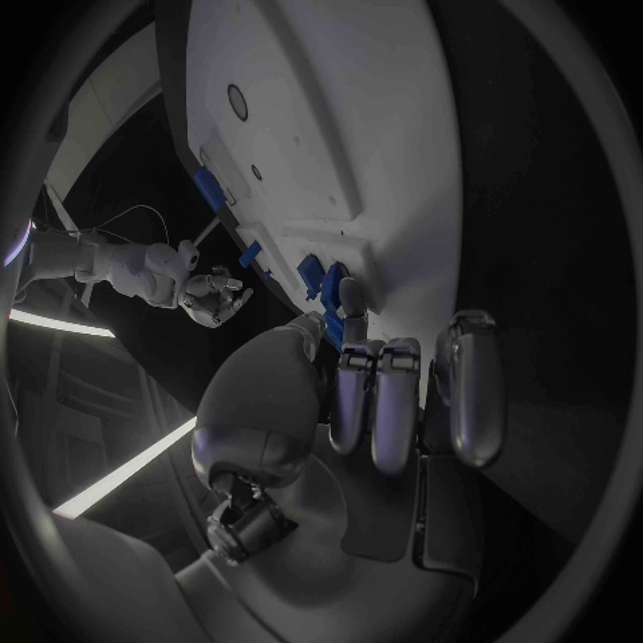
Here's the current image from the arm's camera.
point (208, 150)/point (256, 251) closer to camera	point (208, 150)
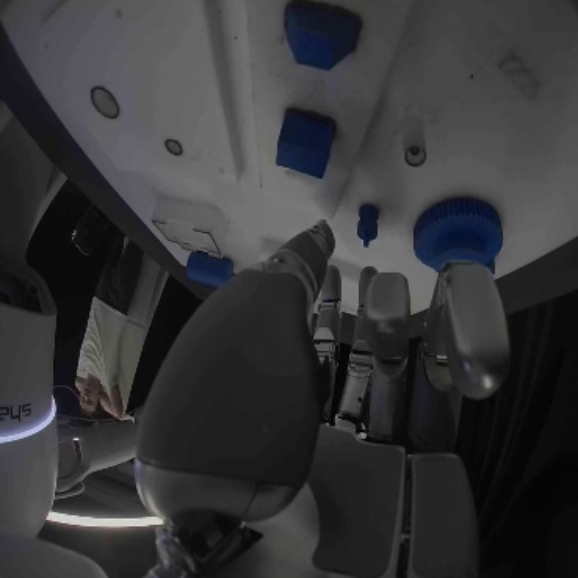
point (185, 124)/the small blue peg seen at (368, 221) closer to camera	point (185, 124)
